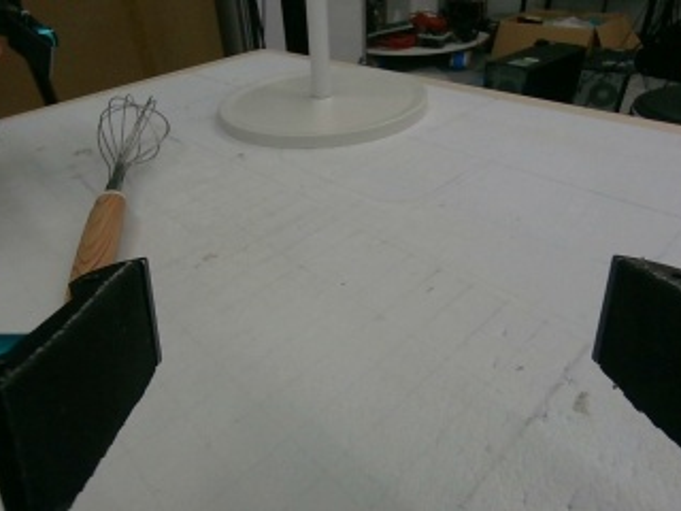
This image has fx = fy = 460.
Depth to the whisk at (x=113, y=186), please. The camera is 12.8 inches from the whisk at (x=113, y=186).
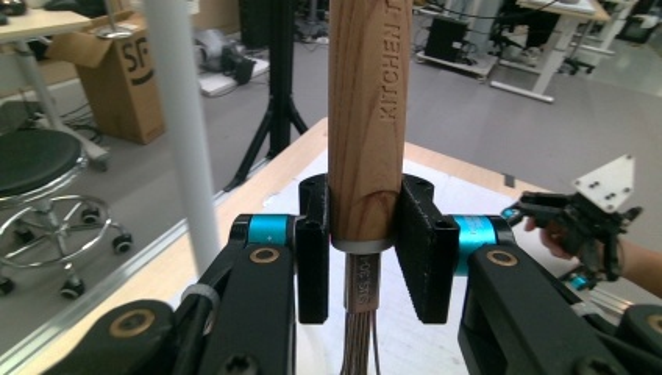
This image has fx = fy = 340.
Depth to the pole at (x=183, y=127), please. The camera is 6.8 inches from the pole at (x=183, y=127).
